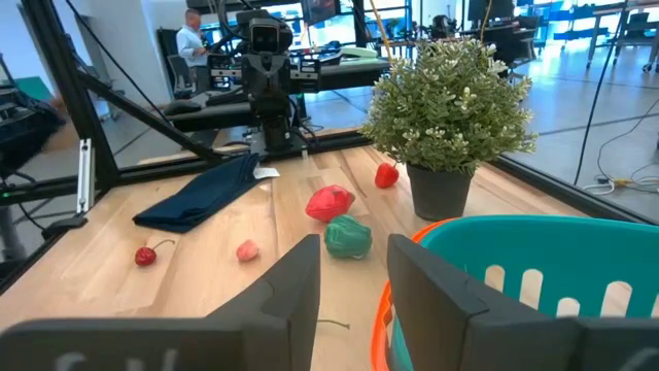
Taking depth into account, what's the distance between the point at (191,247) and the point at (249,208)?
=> 12.0 cm
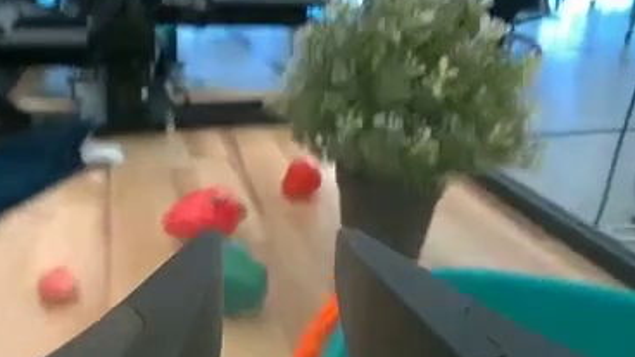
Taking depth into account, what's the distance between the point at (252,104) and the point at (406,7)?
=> 46.9 cm
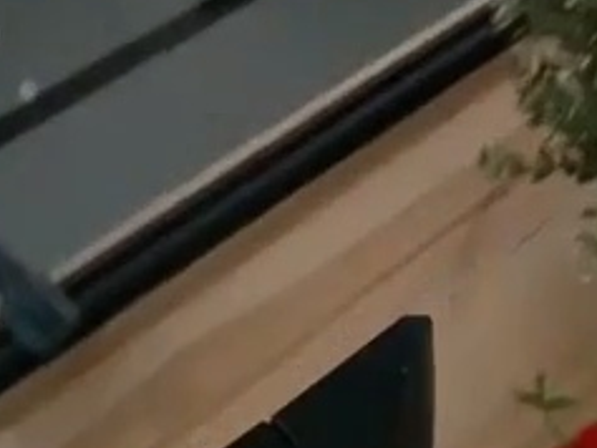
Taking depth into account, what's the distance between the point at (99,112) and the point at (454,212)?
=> 125.7 cm
